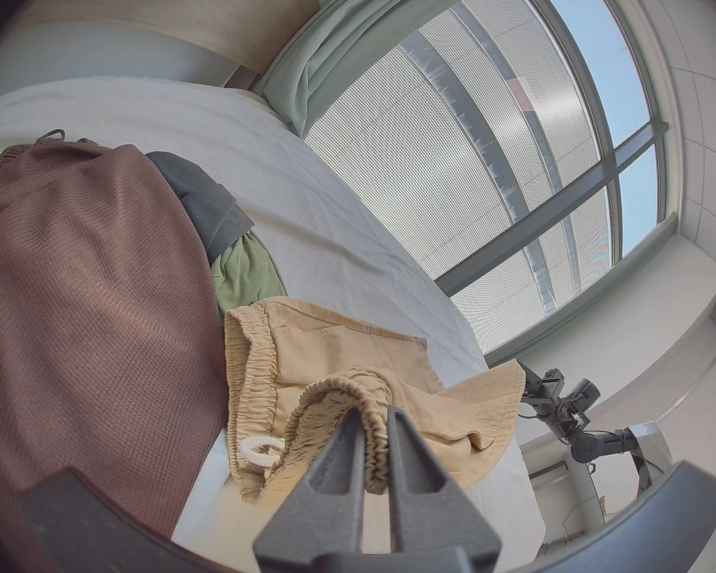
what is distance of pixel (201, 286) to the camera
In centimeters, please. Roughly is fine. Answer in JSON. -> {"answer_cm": 16}
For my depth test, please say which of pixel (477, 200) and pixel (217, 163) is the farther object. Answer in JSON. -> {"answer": "pixel (477, 200)"}
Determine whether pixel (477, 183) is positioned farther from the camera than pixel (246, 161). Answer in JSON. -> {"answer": true}
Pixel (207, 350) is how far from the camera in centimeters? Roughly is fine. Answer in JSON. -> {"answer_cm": 15}
